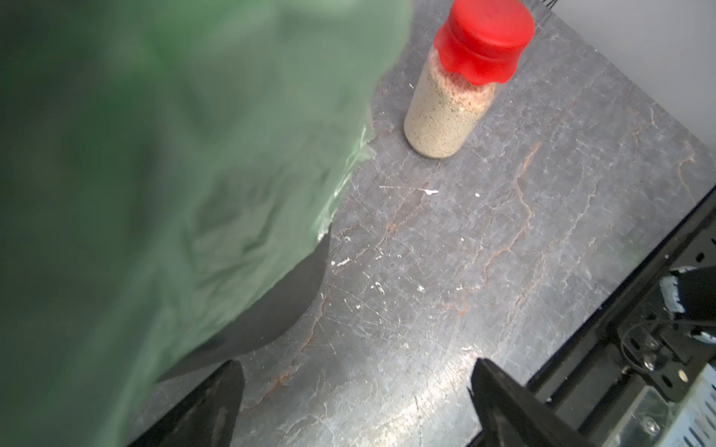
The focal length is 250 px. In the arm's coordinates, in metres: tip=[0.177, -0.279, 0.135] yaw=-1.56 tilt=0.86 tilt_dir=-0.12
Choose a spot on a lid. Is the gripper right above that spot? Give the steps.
Lid: pixel (484, 42)
Where the gripper would land: (333, 347)
Gap right in the picture ≈ 0.095 m
Gap up in the picture ≈ 0.193 m
Picture right, in the arm's axes = (cos(yaw), sin(yaw)) = (cos(-1.56), sin(-1.56)) = (0.011, -1.000)
Picture up, in the arm's axes = (-sin(yaw), cos(yaw)) = (1.000, 0.011)
Move = gap right * picture right + gap up * picture up = 0.095 * (0.011, -1.000) + 0.193 * (1.000, 0.011) = (0.194, -0.093) m
Target = tip + move = (0.177, -0.279) + (0.194, -0.093) = (0.371, -0.372) m
Distance to move = sqrt(0.194^2 + (-0.093)^2) = 0.215 m
Lined up (within 0.02 m)? 0.215 >= 0.02, so no
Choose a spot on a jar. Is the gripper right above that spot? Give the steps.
Jar: pixel (449, 112)
Where the gripper would land: (333, 347)
Gap right in the picture ≈ 0.098 m
Gap up in the picture ≈ 0.188 m
Picture right, in the arm's axes = (cos(yaw), sin(yaw)) = (cos(-1.56), sin(-1.56)) = (0.011, -1.000)
Picture up, in the arm's axes = (-sin(yaw), cos(yaw)) = (1.000, 0.011)
Move = gap right * picture right + gap up * picture up = 0.098 * (0.011, -1.000) + 0.188 * (1.000, 0.011) = (0.189, -0.096) m
Target = tip + move = (0.177, -0.279) + (0.189, -0.096) = (0.366, -0.375) m
Distance to move = sqrt(0.189^2 + (-0.096)^2) = 0.212 m
Lined up (within 0.02 m)? 0.212 >= 0.02, so no
